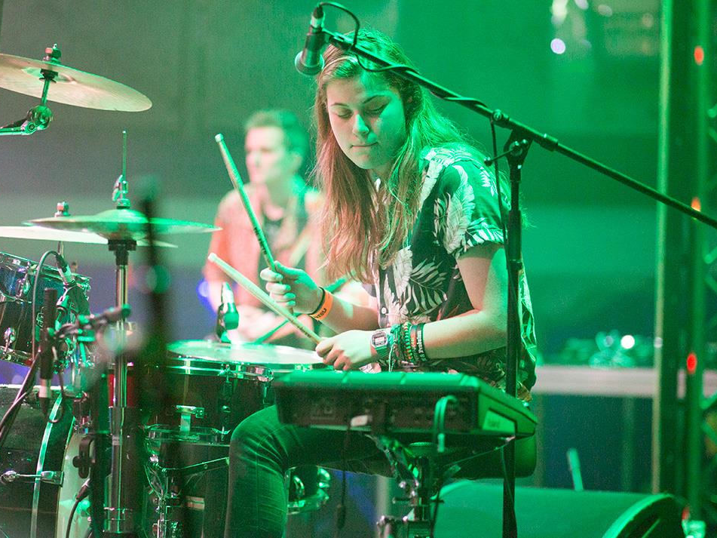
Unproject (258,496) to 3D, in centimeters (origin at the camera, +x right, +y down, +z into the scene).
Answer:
(-20, 45, 348)

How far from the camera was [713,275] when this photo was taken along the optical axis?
9790mm

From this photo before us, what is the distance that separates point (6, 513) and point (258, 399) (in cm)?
89

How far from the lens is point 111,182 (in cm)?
655

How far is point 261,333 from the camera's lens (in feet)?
25.2

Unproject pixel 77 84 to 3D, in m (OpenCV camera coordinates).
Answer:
(-0.77, -0.50, 4.76)

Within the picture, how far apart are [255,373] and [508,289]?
0.88 meters

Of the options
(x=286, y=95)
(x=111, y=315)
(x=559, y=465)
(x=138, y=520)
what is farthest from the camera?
(x=559, y=465)

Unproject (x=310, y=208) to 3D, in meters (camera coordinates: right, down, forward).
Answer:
(-0.21, -0.27, 7.78)

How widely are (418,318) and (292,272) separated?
0.34 m

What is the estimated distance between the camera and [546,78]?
34.3 ft

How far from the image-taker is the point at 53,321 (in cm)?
417

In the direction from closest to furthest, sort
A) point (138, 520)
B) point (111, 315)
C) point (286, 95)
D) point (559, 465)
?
point (111, 315) → point (138, 520) → point (286, 95) → point (559, 465)

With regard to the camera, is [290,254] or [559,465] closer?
[290,254]

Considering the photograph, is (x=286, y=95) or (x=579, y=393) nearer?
(x=286, y=95)

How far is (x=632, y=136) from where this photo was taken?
10.5 metres

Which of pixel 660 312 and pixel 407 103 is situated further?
pixel 660 312

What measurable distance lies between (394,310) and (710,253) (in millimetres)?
3257

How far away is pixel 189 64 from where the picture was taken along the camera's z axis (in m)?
6.89

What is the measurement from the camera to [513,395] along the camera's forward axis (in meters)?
3.44

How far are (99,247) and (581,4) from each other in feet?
15.5

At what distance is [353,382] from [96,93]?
2.20 meters

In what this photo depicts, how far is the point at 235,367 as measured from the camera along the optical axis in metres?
4.17
